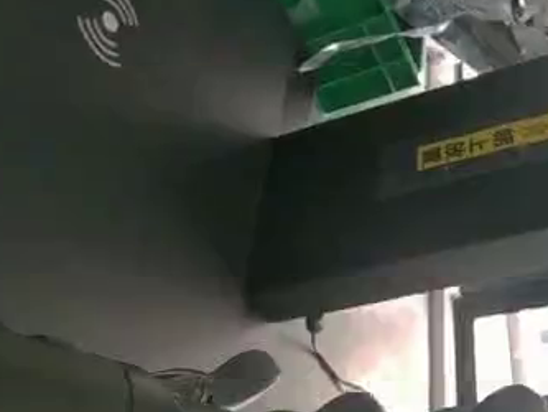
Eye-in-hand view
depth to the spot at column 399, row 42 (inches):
24.6
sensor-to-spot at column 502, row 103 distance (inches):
17.0
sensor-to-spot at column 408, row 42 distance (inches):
24.9
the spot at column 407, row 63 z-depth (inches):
25.0
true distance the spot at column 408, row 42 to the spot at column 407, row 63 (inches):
0.7
